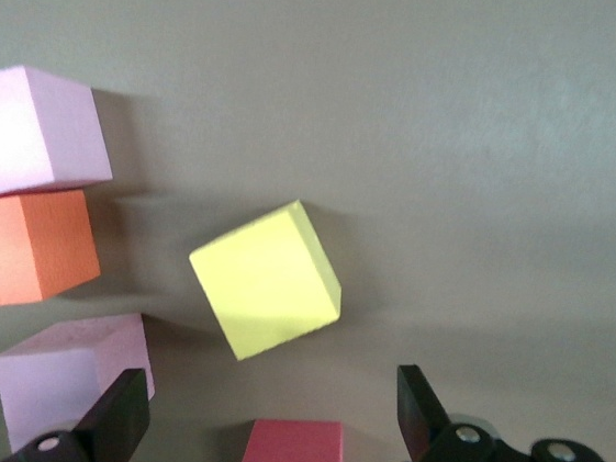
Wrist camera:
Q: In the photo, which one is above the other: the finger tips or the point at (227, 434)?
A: the finger tips
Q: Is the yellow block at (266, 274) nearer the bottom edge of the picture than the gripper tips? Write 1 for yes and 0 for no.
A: 0
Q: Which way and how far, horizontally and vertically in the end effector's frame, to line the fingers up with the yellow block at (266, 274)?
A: 0.6 cm to the left; 2.4 cm up
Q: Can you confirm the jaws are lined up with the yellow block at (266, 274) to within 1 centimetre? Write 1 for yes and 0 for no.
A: 0
